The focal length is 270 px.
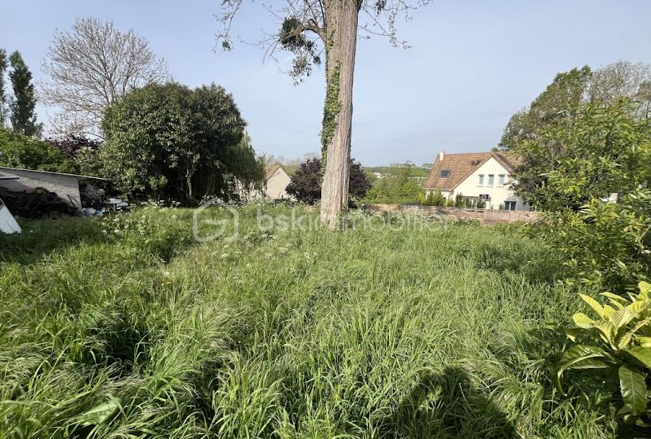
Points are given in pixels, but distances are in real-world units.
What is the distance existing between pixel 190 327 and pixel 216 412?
72cm

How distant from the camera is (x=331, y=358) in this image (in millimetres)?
1966

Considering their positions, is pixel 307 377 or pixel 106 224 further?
pixel 106 224

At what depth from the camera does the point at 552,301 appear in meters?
2.65

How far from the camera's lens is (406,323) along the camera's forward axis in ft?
7.57

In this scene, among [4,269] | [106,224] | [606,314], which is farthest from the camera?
[106,224]

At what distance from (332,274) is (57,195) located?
358 inches

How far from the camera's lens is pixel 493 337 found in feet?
7.33

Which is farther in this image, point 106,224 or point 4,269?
point 106,224

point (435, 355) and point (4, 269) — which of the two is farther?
point (4, 269)

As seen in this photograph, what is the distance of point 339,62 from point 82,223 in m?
6.14

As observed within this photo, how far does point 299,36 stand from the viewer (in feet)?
23.7

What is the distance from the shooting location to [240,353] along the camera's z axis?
6.54 feet

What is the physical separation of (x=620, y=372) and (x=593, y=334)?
21 centimetres

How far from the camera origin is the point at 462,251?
475 cm

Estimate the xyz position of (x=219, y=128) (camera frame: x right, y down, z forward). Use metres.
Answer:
(-4.54, -3.87, 11.70)

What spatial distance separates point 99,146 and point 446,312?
16.0 metres

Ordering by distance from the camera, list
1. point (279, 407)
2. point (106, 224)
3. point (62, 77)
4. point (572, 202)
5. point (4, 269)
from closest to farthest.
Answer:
point (279, 407) → point (572, 202) → point (4, 269) → point (106, 224) → point (62, 77)

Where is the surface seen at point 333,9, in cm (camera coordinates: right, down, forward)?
(17, -450, 588)

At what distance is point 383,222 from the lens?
7.46m

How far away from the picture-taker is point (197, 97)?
1124 centimetres

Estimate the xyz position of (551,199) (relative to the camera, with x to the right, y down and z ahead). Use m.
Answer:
(1.94, -0.18, 2.36)

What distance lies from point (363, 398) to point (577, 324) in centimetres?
125
